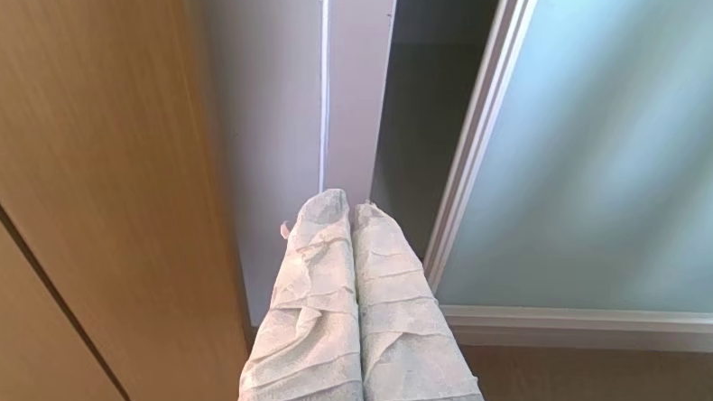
Which object has the greater depth, the point at (159, 76) or the white wardrobe side post near (356, 70)?

The white wardrobe side post near (356, 70).

Which is further into the scene, the point at (685, 394) or the point at (527, 178)?

The point at (685, 394).

What's the range from the camera to the point at (550, 172)? In centimeters, please.

61.5 centimetres.

